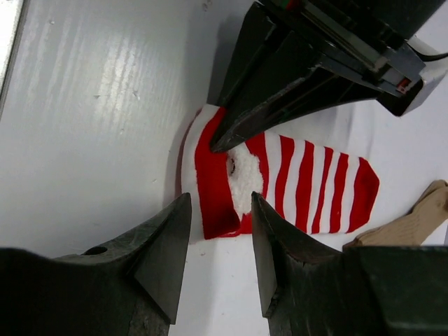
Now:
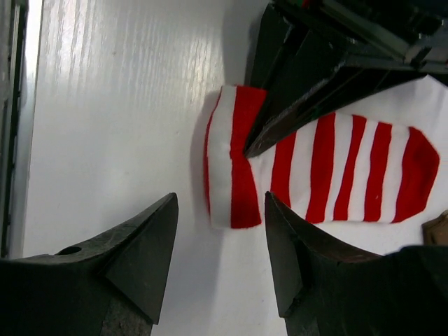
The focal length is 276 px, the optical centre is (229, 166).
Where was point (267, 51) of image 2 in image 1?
moved
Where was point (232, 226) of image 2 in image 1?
moved
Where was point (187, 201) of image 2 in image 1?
hidden
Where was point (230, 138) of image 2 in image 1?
moved
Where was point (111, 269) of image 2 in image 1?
on the gripper
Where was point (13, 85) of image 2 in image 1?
out of view
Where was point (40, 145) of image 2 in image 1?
out of view
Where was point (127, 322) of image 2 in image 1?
on the gripper
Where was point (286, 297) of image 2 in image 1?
on the gripper
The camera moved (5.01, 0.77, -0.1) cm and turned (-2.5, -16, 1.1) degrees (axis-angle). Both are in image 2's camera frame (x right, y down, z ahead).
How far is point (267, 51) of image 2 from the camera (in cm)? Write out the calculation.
Match in image 1: it moved, so can't triangulate
Depth ≈ 14.1 cm
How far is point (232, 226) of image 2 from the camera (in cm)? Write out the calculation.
Match in image 1: it moved, so can't triangulate
Depth ≈ 17.3 cm
